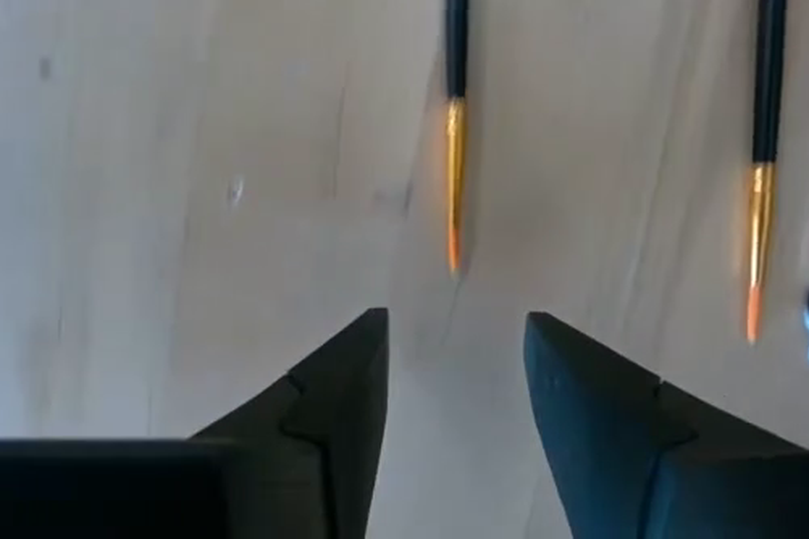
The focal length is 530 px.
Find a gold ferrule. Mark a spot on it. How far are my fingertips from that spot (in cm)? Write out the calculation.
Where the fingertips would meet: pixel (465, 344), depth ~ 11.0 cm
Gold ferrule: pixel (762, 173), depth ~ 11.6 cm
Ahead = object depth - fingertip depth = 11.6 - 11.0 = 0.6 cm
Right of the fingertips ~ 6.7 cm
Down from the fingertips ~ -3.7 cm
Distance = sqrt(ahead**2 + right**2 + down**2) = sqrt(0.6**2 + 6.7**2 + (-3.7)**2) = 7.7 cm
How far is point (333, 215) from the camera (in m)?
0.107
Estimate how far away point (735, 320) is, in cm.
12.3
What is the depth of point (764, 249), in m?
0.119
